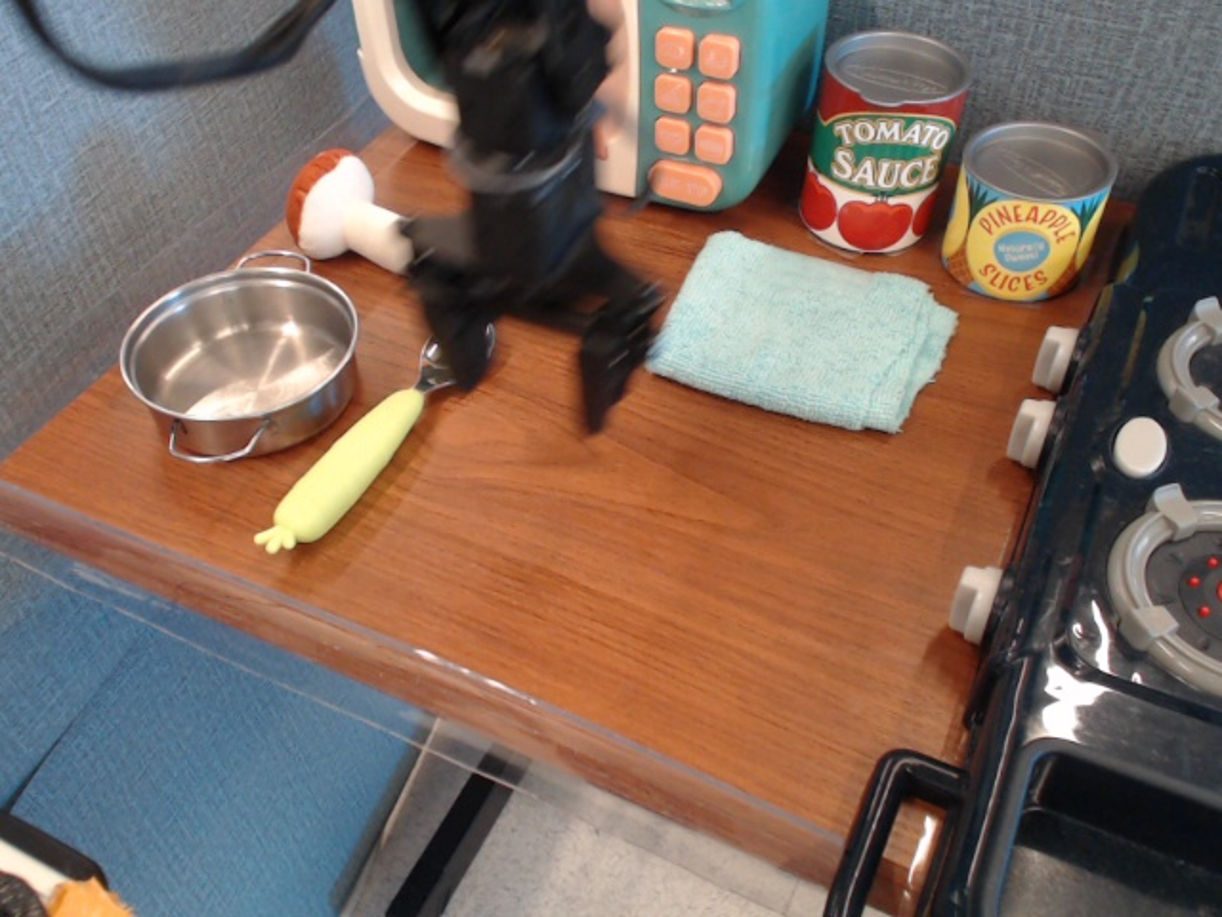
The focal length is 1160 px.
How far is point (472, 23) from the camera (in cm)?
34.7
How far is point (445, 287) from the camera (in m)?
0.42
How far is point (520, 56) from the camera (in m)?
0.33
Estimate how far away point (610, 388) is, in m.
0.41
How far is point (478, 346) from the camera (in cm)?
44.9
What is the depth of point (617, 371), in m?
0.40
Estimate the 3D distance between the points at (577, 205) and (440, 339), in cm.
7.4
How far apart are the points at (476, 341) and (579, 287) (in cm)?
7.3
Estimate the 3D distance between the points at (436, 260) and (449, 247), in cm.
1.4
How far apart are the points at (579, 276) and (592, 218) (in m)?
0.03
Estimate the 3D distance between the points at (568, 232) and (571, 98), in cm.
5.7
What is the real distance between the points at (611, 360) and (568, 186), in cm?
6.0
